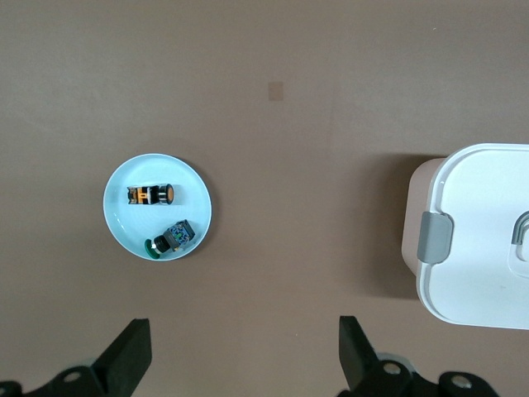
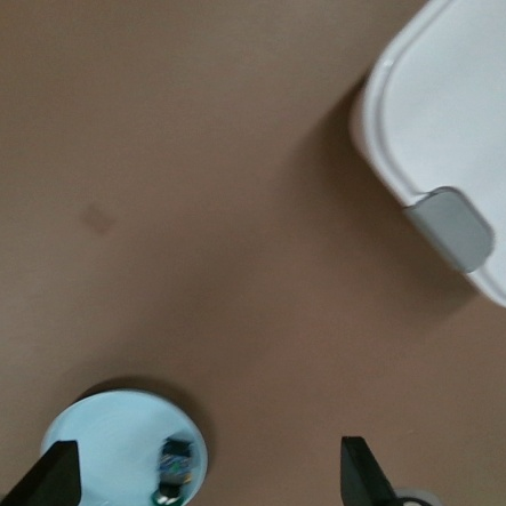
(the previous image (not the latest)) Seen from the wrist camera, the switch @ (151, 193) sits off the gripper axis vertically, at 4 centimeters up.
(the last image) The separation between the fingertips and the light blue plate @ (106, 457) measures 42 centimeters.
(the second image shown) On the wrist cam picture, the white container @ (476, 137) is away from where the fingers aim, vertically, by 14 centimeters up.
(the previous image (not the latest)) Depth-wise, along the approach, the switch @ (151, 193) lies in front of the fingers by 36 centimeters.
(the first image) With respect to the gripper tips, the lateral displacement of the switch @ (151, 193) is 18 centimeters left.
